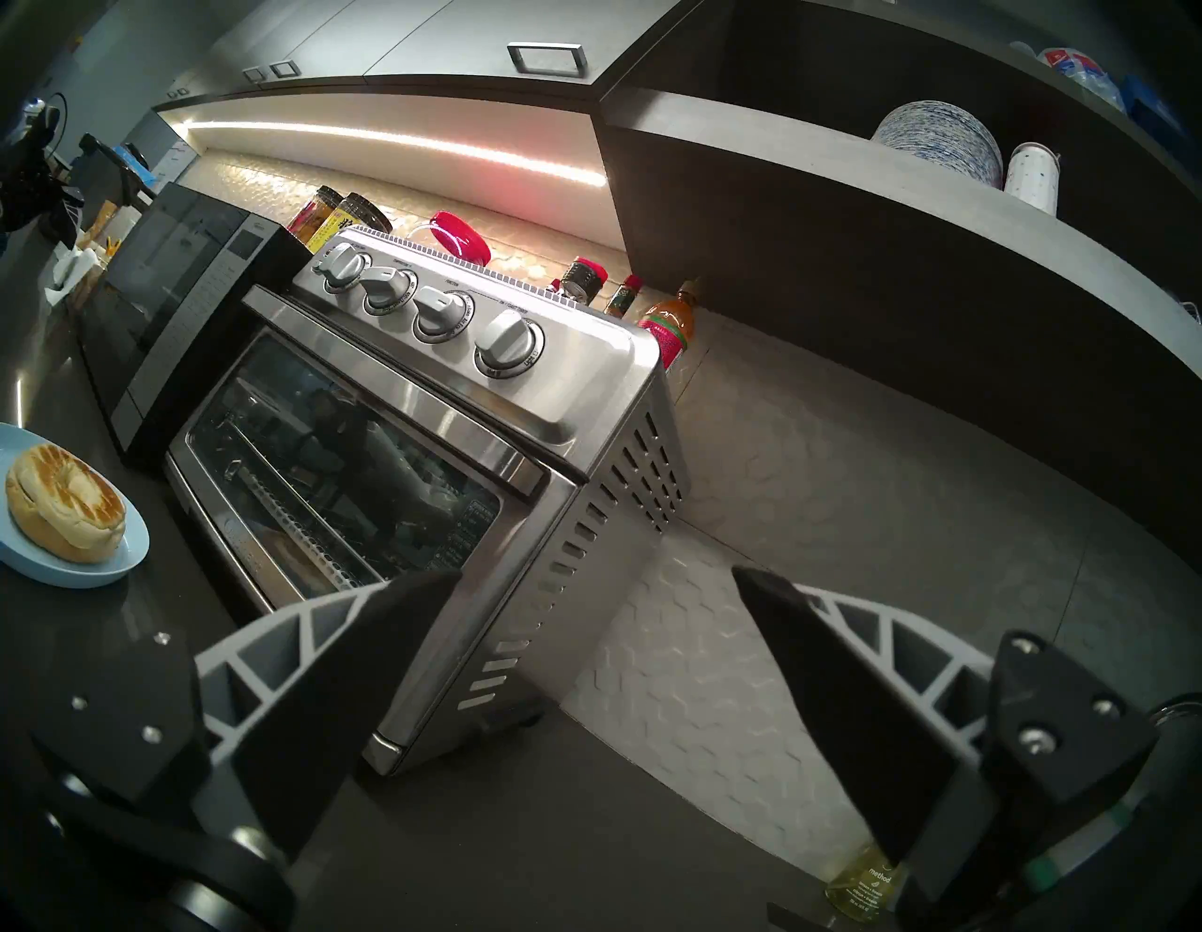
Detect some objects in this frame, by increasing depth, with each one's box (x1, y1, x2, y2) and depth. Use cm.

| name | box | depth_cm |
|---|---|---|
| silver toaster oven | [166, 227, 689, 773] | 28.1 |
| blue white woven basket | [872, 101, 1005, 188] | 42.7 |
| spice jar | [560, 256, 608, 305] | 50.6 |
| orange sauce bottle | [637, 280, 701, 369] | 52.4 |
| red plastic lid | [431, 210, 492, 266] | 75.2 |
| spice jar | [287, 186, 343, 244] | 76.2 |

